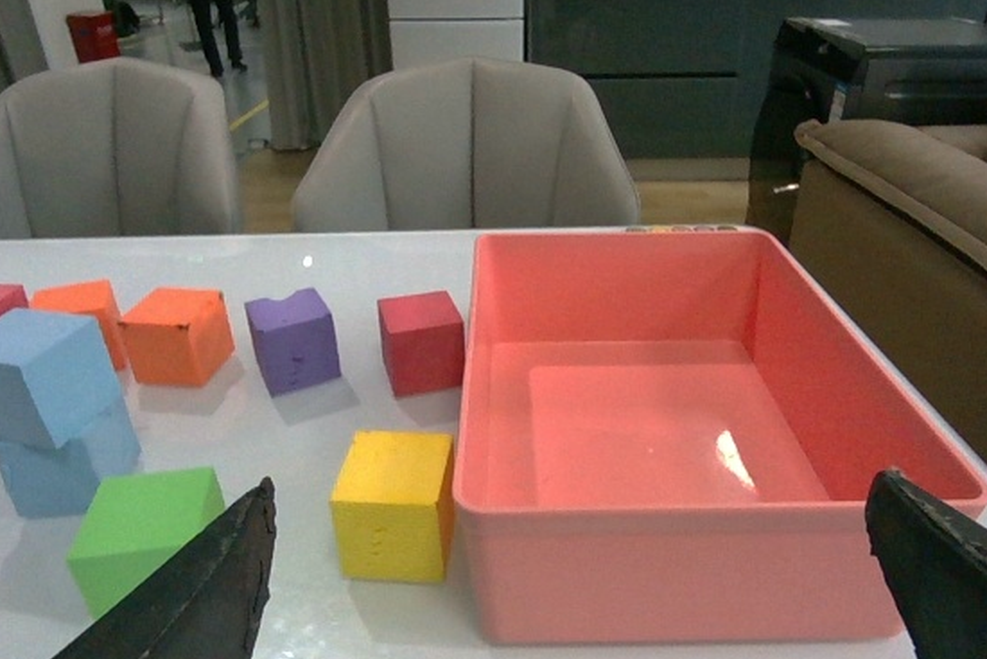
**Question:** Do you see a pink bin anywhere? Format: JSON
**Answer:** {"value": true}

